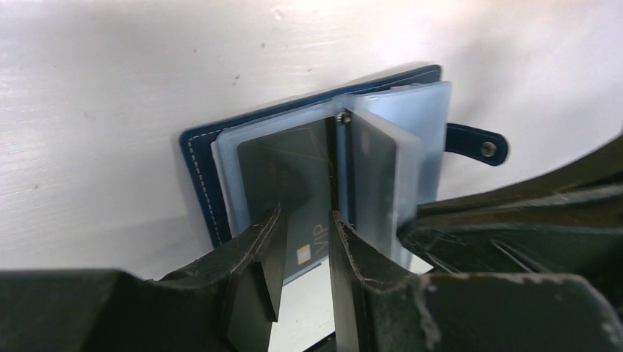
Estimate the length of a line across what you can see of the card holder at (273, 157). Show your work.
True span: about 15.9 cm
Opposite edges: (205, 219), (503, 138)
Span in pixels = sqrt((503 - 205)^2 + (219 - 138)^2) = 309 px
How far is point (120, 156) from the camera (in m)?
0.12
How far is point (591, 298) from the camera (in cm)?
3.2
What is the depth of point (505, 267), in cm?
13.2
